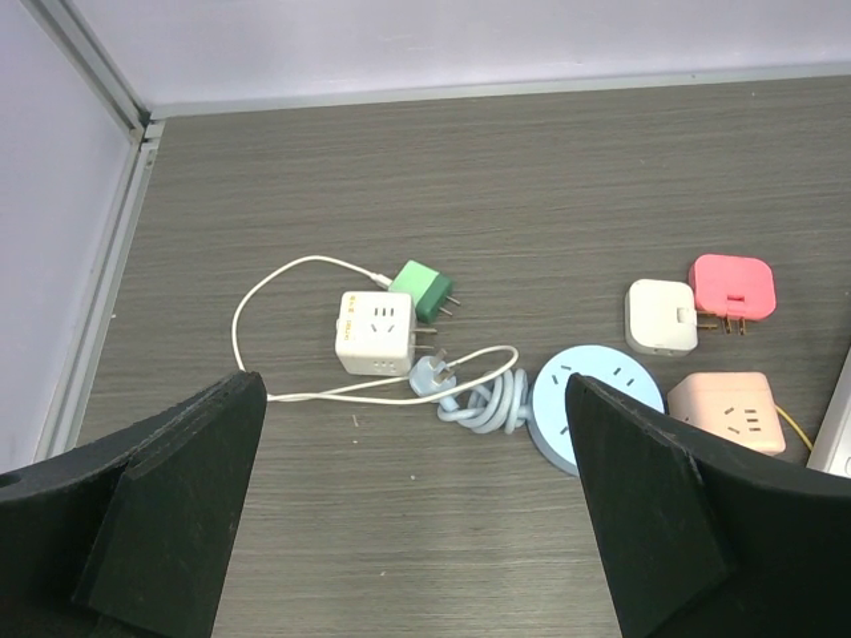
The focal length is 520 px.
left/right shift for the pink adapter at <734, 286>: Right 27.0 centimeters
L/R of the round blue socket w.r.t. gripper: Right
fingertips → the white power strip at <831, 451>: 37.2 centimeters
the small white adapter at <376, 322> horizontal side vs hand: Left
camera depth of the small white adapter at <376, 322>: 40.9 centimeters
